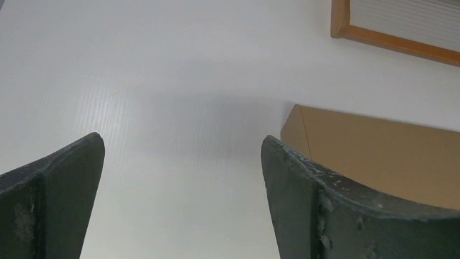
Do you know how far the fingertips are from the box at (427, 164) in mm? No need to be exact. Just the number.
370
